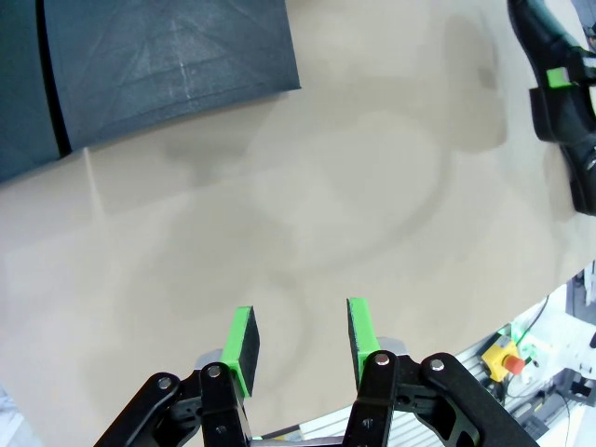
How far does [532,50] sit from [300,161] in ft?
1.149

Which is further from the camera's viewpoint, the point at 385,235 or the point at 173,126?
the point at 385,235

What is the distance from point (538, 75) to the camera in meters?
0.334

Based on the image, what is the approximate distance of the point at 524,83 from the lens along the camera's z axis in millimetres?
430

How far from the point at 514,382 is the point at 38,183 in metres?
1.014

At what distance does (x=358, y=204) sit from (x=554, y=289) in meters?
0.455

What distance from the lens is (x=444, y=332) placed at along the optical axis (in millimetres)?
439

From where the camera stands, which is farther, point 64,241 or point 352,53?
point 352,53

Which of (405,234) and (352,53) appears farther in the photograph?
(405,234)

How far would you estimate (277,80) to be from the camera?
0.915 feet

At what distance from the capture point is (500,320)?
1.539 feet

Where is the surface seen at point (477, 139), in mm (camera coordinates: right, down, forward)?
(245, -125, 414)

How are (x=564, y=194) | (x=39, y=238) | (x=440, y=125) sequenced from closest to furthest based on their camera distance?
(x=39, y=238) < (x=440, y=125) < (x=564, y=194)

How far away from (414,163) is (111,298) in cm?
38.5

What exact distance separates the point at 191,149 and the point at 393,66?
25.8 centimetres

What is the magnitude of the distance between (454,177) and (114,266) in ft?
1.395

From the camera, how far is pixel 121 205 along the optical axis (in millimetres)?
316

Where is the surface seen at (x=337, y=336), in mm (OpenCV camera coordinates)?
(45, 130, 395)

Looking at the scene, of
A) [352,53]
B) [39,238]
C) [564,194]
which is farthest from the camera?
[564,194]

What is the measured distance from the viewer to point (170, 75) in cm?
25.0

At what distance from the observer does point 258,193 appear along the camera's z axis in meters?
0.351

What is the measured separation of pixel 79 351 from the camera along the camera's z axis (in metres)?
0.319

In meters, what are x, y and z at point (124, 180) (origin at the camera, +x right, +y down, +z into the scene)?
(-0.181, -0.051, 0.313)
